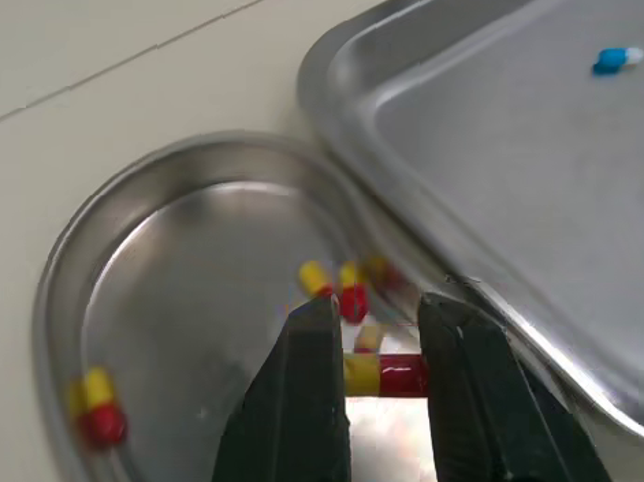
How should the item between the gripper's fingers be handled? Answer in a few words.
Gently, without crushing it

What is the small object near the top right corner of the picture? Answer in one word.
Capsule

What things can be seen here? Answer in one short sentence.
There are two metal trays, several red and yellow capsules, a blue and white capsule, and dark gripper fingers on a pale surface.

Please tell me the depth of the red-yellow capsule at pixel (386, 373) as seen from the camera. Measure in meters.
0.092m

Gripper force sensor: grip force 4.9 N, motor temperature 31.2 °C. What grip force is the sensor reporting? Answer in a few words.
4.9 N

